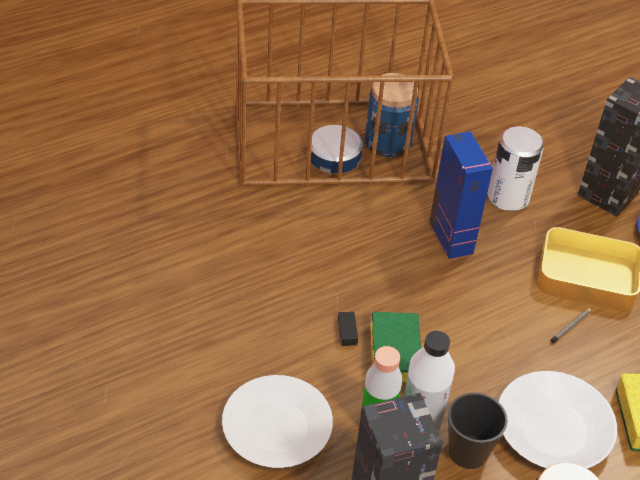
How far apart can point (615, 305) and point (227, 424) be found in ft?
1.921

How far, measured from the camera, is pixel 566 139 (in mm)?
1888

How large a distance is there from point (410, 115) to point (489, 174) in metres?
0.178

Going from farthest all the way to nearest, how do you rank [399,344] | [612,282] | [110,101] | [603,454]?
[110,101]
[612,282]
[399,344]
[603,454]

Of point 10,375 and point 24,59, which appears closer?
point 10,375

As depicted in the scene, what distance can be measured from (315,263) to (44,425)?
45.2cm

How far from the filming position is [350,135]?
5.944 feet

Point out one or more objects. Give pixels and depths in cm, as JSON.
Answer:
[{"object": "can", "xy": [330, 149], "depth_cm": 178.7}, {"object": "plate", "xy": [277, 421], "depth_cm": 147.1}]

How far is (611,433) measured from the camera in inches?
57.75

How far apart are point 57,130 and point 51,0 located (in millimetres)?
357

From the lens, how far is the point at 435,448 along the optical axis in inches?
49.05

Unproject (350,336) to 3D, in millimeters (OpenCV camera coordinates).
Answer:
(42, 131, 1560)

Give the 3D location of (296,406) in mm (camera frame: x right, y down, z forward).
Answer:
(-31, 216, 1489)

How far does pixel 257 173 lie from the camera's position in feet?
5.876

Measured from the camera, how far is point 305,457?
4.665 ft

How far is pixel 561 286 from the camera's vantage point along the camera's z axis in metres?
1.632

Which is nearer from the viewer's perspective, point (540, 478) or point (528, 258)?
point (540, 478)

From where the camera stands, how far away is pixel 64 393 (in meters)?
1.487
